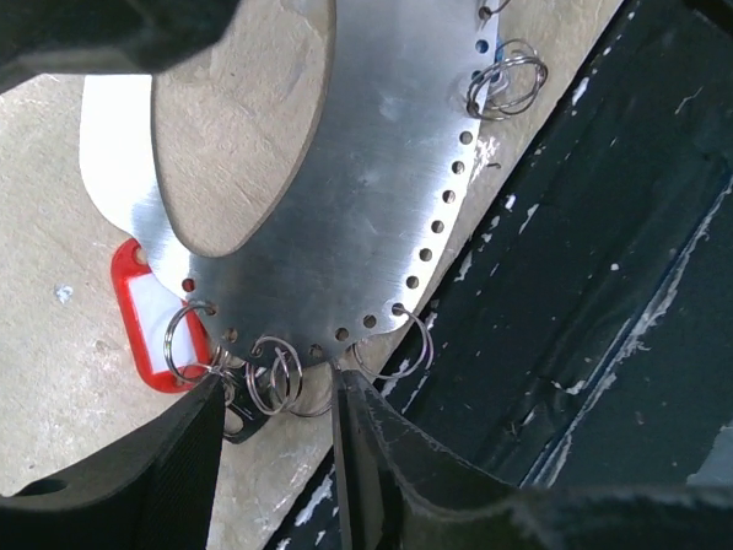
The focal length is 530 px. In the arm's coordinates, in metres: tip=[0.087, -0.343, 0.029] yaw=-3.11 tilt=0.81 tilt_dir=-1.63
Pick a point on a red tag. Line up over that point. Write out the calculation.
Red tag: at (147, 305)
Going straight down, the gripper lands at: (282, 367)
Error right in the image ≈ -0.040 m
Error up in the image ≈ 0.019 m
Image right, in the arm's axes = (cos(yaw), sin(yaw)) = (cos(-3.11), sin(-3.11)) = (-1.000, -0.032)
Image up, in the arm's axes = (-sin(yaw), cos(yaw)) = (0.032, -1.000)
Move = error right · image right + error up · image up = -0.040 · (-1.000, -0.032) + 0.019 · (0.032, -1.000) = (0.041, -0.018) m
Goal = tip + move = (0.087, -0.343) + (0.041, -0.018) = (0.128, -0.361) m
Distance to move = √(0.041² + (-0.018)²) = 0.045 m
Lined up already (within 0.02 m)? 0.045 ≥ 0.02, so no
